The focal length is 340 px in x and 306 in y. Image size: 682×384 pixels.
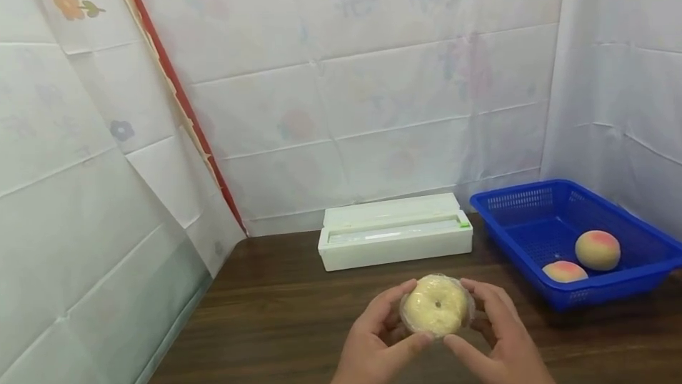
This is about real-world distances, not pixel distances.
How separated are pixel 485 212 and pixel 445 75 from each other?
0.36 metres

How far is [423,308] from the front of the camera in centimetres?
40.1

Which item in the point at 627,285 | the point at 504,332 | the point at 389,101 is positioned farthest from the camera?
the point at 389,101

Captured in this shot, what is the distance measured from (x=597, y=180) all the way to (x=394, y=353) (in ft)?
2.61

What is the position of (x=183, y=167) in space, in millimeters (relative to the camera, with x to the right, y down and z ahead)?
(-356, -65, 826)

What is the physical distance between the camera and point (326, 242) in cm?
78.1

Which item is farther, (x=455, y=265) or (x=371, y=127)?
(x=371, y=127)

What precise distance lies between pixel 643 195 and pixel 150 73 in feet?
3.65

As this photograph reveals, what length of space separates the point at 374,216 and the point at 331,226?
0.353ft

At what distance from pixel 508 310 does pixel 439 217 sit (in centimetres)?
43.6

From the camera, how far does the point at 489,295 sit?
0.38 m

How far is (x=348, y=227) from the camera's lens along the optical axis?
81.9 cm

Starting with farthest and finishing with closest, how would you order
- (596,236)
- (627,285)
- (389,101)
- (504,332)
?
(389,101) > (596,236) > (627,285) > (504,332)

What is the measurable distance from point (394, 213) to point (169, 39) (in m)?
0.66

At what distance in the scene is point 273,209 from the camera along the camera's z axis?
95.3 centimetres

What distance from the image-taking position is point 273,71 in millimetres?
765

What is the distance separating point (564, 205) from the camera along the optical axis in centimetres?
77.4

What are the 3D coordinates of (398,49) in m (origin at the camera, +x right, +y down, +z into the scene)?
(0.127, -0.351, 0.714)

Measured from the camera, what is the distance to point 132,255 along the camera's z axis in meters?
0.70

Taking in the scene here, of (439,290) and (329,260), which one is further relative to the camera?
(329,260)

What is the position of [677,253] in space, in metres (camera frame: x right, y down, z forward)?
(0.566, 0.119, 0.504)

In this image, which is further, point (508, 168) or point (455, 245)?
point (508, 168)

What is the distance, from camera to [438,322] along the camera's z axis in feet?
1.26
